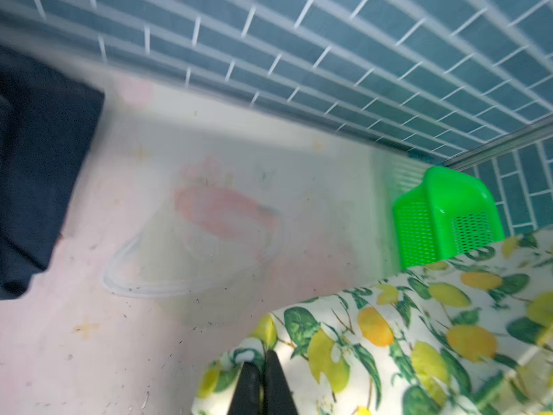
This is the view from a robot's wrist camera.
Q1. Can you tell how far the point at (121, 70) is from the camera?
A1. about 341 millimetres

Q2. Can you tell how far the point at (348, 121) is from the camera?
A2. about 546 millimetres

Q3. Can you tell how far the point at (472, 215) is from the camera?
A3. about 590 millimetres

Q4. Can you tell how far the point at (310, 270) is from the camera?
A4. about 415 millimetres

Q5. Can you tell how far the point at (148, 62) is from the camera?
A5. about 348 millimetres

Q6. Can you tell how far the point at (501, 113) is from the camera?
A6. about 556 millimetres

Q7. Let me know the depth of the point at (142, 183).
A7. about 313 millimetres

Q8. how far is the point at (310, 270) from the point at (501, 113) in real life
A8. about 540 millimetres

